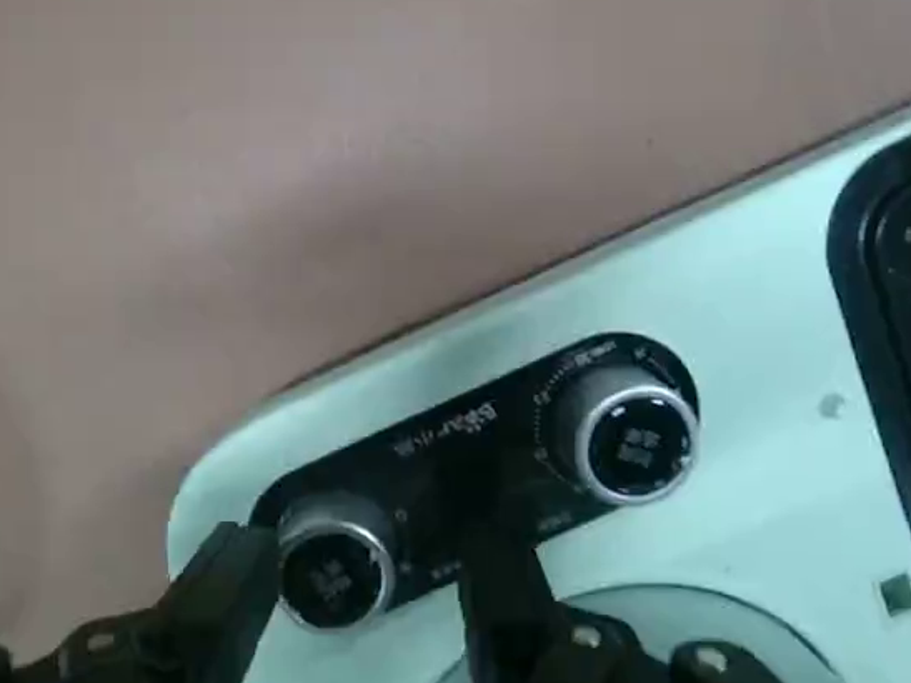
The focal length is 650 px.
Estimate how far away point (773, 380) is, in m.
0.171
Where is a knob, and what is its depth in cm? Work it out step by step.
Location: (335, 538)
Endpoints: (334, 493), (340, 626)
Apparent size = √((340 − 334)² + (626 − 493)²) = 133 px
Actual size ≈ 3.1 cm
Distance = focal length × actual size / apparent size = 650 × 3.1 / 133 = 15.2 cm
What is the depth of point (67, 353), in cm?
22.2
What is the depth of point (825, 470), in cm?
17.8
